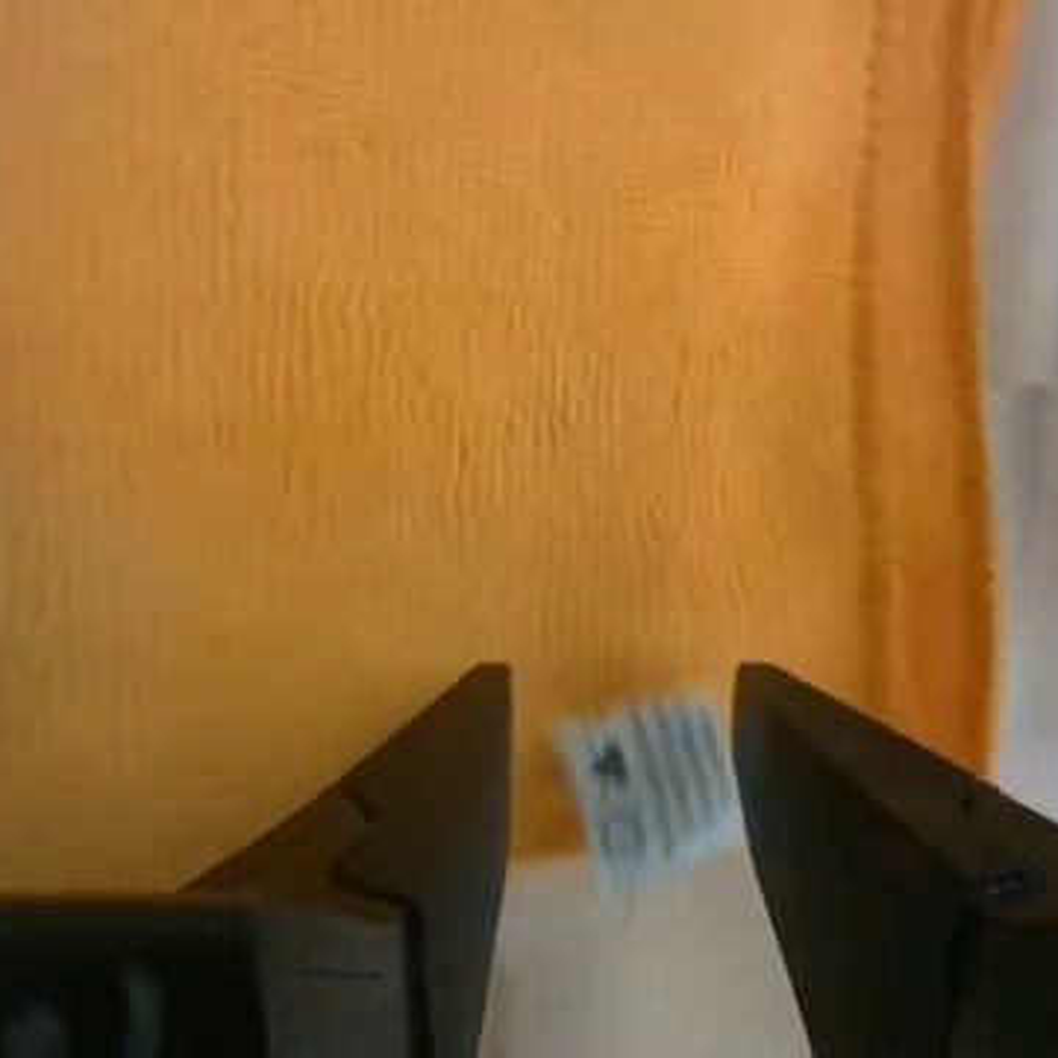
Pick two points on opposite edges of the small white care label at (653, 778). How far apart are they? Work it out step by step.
Actual span: about 2.1 cm
Edge pixels: (631, 705), (681, 867)
Span in pixels = sqrt((681 - 631)^2 + (867 - 705)^2) = 170 px
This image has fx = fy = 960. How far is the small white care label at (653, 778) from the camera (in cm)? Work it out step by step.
Depth = focal length * actual span / span in pixels = 960 * 2.1 / 170 = 11.9 cm
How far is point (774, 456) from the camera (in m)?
0.140
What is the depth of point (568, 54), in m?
0.115
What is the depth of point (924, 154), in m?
0.143
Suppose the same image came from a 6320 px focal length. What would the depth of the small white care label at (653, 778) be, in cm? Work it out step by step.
Depth = focal length * actual span / span in pixels = 6320 * 2.1 / 170 = 78.1 cm
